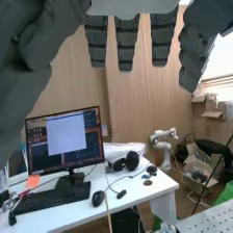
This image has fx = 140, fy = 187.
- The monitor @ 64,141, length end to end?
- 53.0 centimeters.
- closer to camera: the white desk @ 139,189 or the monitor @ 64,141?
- The white desk.
